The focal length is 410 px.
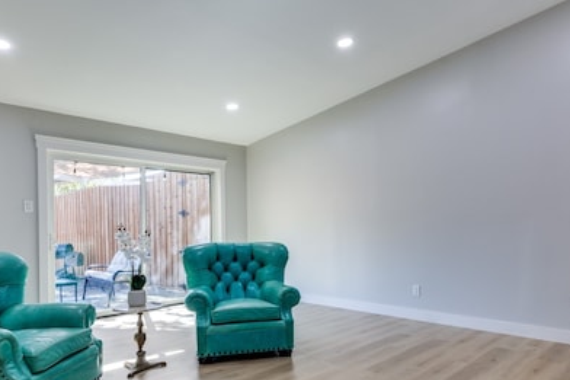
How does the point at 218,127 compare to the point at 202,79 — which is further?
the point at 218,127

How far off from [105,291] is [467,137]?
17.1 feet

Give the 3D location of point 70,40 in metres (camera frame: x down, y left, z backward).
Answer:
(-1.22, 1.77, -3.59)

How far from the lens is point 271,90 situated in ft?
16.6

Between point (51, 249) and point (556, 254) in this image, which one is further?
point (51, 249)

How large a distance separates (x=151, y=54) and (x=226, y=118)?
1846 mm

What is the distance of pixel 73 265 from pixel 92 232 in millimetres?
505

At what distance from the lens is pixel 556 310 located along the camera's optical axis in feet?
12.3

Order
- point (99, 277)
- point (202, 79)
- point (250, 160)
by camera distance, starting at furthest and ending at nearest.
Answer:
point (250, 160)
point (99, 277)
point (202, 79)

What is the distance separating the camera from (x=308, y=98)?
5.42m

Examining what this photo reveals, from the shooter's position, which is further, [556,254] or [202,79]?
[202,79]

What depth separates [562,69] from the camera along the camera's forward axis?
3925 millimetres

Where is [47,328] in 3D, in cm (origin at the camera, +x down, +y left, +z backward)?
(97, 166, -283)

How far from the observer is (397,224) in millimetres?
4981

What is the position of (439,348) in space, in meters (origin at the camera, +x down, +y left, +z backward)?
(1.48, -1.45, -3.61)

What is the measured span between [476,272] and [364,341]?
1.49 m

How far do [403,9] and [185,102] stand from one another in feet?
8.75

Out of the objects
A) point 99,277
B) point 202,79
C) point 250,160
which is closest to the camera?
point 202,79

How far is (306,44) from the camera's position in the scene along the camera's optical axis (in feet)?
13.5

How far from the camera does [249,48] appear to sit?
408 centimetres

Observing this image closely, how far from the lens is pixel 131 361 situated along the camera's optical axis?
3.38 m

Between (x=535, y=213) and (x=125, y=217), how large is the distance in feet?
16.6

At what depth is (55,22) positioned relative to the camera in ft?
11.0
